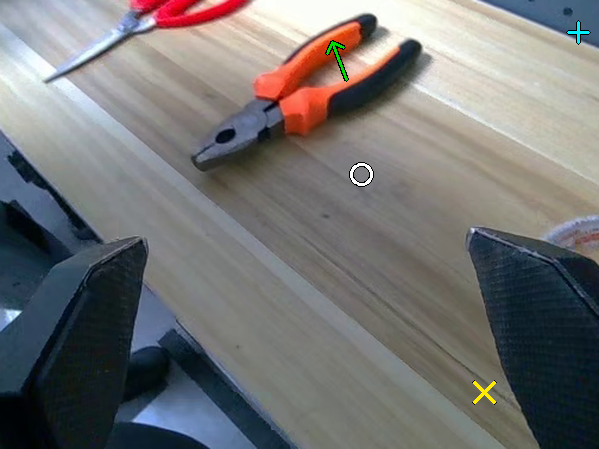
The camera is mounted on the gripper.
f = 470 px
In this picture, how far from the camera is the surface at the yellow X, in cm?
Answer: 18.2 centimeters
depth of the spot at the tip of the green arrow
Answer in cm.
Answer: 29.2 centimeters
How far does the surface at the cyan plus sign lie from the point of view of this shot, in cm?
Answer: 30.0 centimeters
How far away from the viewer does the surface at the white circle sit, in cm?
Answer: 24.3 centimeters
